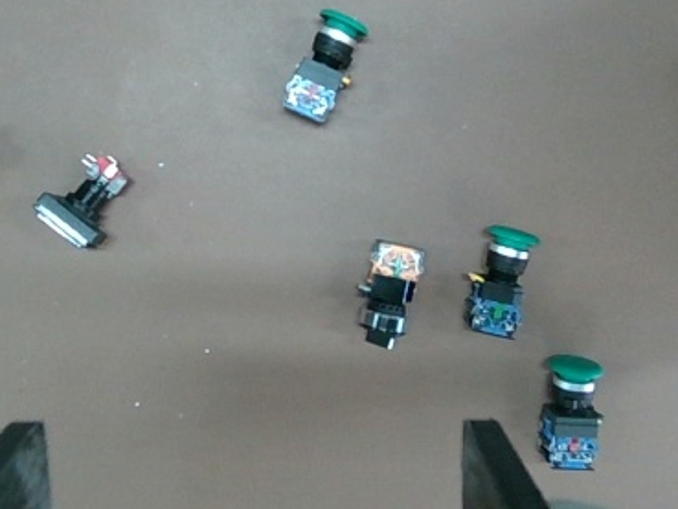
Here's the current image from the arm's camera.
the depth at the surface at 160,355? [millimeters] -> About 540 mm.
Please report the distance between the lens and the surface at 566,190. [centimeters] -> About 54.3 cm.
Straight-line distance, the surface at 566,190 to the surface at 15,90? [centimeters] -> About 42.0 cm.
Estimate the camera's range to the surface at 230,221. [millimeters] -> About 531 mm.
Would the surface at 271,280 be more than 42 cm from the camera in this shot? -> Yes.
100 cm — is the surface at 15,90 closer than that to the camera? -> Yes.
